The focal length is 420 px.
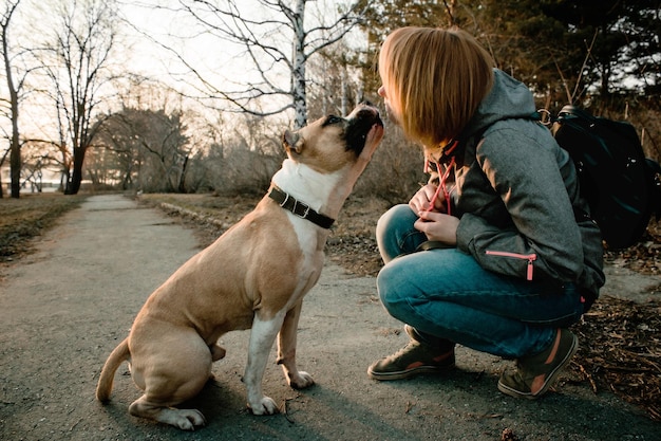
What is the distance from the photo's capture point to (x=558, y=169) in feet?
5.94

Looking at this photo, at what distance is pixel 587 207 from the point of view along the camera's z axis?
2.07 m

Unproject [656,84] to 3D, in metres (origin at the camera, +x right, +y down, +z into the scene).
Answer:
(8.37, -3.50, 10.82)

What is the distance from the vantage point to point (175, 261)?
6203 millimetres

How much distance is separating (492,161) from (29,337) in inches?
139

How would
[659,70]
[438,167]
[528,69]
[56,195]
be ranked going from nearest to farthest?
1. [438,167]
2. [659,70]
3. [528,69]
4. [56,195]

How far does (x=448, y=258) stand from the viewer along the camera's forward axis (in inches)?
82.7

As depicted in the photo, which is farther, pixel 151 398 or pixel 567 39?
pixel 567 39

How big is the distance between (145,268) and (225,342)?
3.29m

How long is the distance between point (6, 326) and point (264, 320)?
109 inches

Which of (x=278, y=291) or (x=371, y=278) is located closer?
(x=278, y=291)

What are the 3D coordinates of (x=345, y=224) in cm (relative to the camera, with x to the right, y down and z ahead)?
(30, 8, 814)

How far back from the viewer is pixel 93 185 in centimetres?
4994

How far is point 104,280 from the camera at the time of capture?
5.13m

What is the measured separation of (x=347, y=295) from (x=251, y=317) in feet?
6.40

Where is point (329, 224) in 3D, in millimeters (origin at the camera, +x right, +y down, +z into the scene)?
(-3, 24, 2361)

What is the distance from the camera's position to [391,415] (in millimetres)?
2074

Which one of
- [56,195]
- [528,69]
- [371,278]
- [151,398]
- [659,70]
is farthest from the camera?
[56,195]

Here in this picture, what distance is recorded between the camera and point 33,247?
7.47m

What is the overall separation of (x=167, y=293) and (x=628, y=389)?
2.44m

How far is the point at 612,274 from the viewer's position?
13.8 feet

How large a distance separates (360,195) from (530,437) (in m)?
10.3
